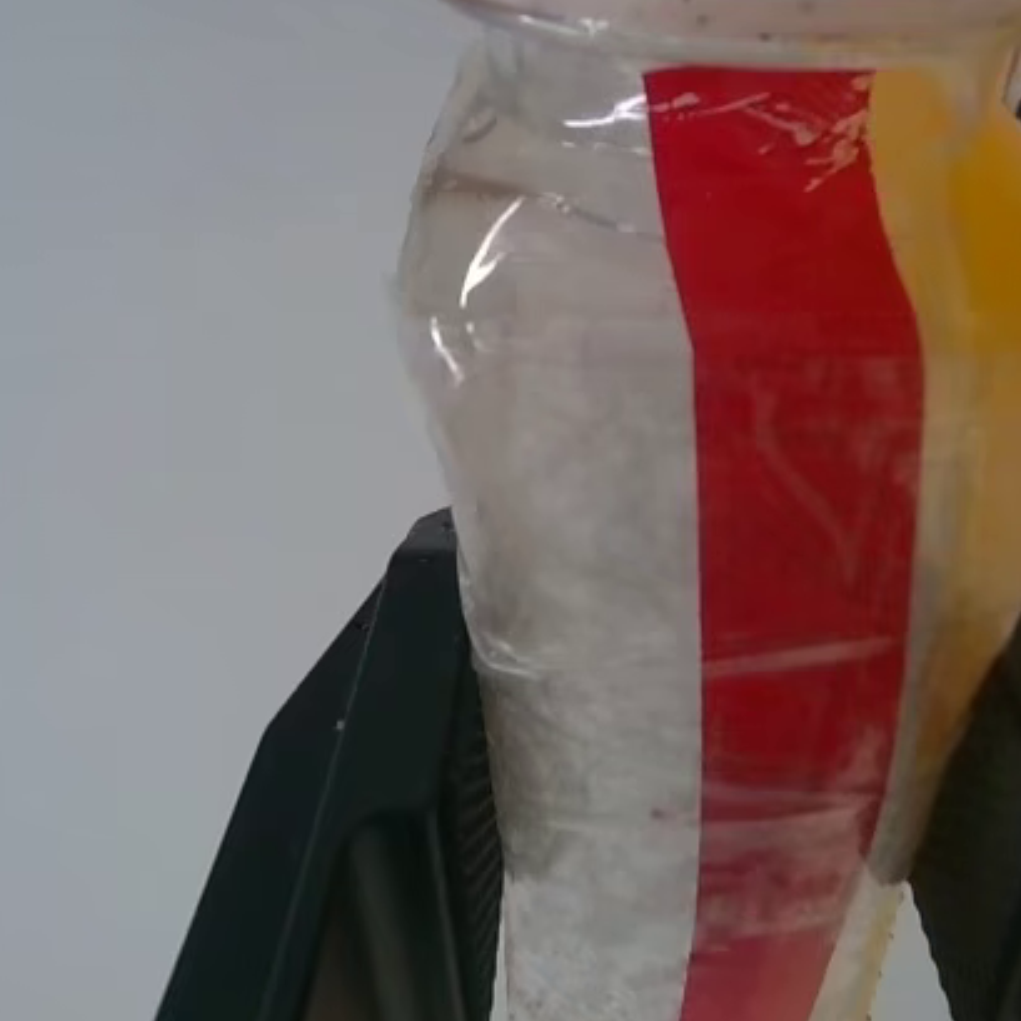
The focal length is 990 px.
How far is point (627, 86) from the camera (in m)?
0.06
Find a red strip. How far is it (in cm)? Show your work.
Location: (837, 557)
Edge pixels: (699, 550), (911, 542)
Size in the image = sqrt((911 - 699)**2 + (550 - 542)**2) = 212 px
Real size ~ 1.3 cm
Depth = focal length * real size / size in the image = 990 * 1.3 / 212 = 6.1 cm
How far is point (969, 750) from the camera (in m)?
0.07
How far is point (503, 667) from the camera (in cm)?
6.8
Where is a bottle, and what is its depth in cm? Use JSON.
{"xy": [755, 630], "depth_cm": 6.2}
